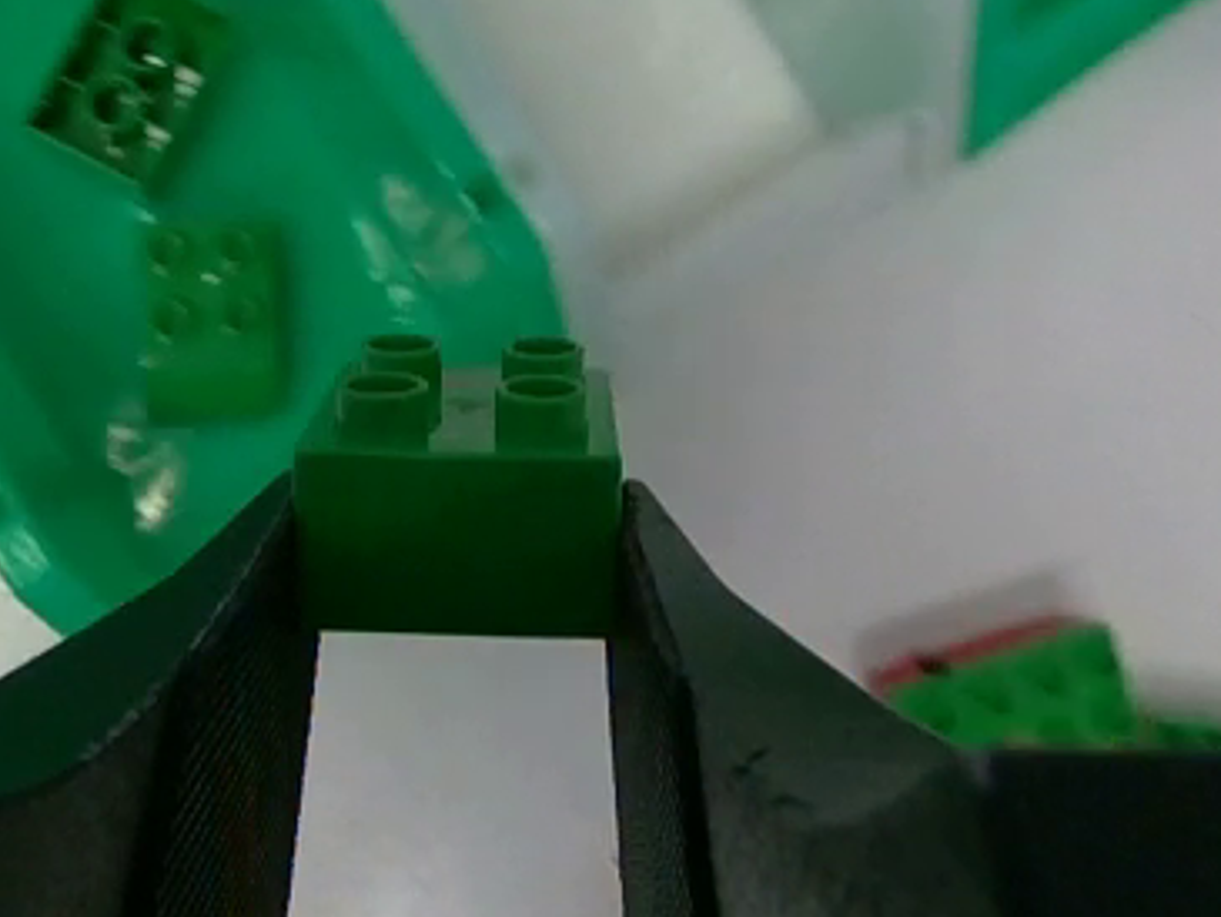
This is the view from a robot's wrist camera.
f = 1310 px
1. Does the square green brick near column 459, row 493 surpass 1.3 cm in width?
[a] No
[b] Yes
[b] Yes
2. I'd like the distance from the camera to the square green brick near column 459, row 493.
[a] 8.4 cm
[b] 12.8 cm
[b] 12.8 cm
